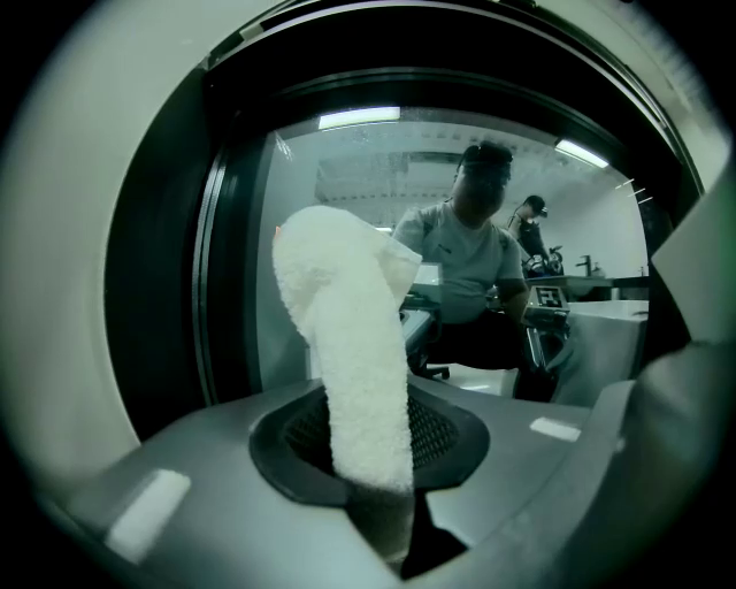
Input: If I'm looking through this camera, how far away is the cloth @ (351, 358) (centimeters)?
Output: 6.4 cm
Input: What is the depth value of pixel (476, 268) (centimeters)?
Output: 49.0 cm
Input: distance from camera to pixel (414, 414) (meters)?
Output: 0.067 m
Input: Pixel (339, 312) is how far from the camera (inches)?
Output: 2.7 in
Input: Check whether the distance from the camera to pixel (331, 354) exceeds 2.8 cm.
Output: yes
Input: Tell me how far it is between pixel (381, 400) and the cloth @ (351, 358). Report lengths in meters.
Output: 0.021 m
